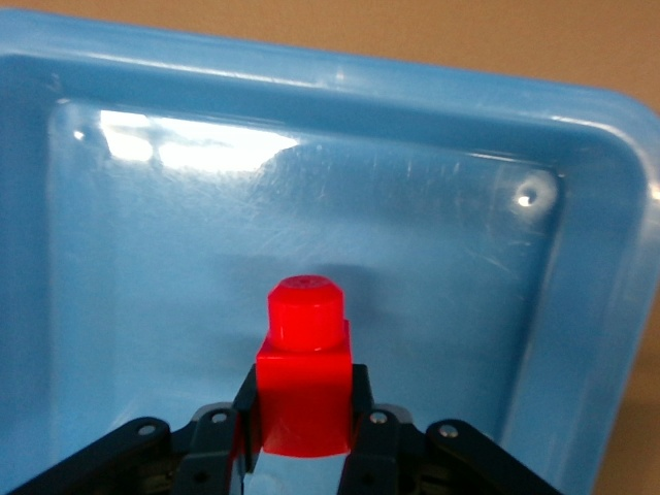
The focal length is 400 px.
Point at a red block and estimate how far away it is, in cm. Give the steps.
Location: (303, 358)
Edge pixels: (303, 275), (303, 456)
Span in the image = 456 - 275 = 181 px
Real span ≈ 6.1 cm
Depth = focal length * real span / span in the image = 400 * 6.1 / 181 = 13.5 cm
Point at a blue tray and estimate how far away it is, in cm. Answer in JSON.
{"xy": [182, 170], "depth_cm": 16.1}
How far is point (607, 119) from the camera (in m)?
0.13
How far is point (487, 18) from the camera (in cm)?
14.5
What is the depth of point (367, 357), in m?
0.18
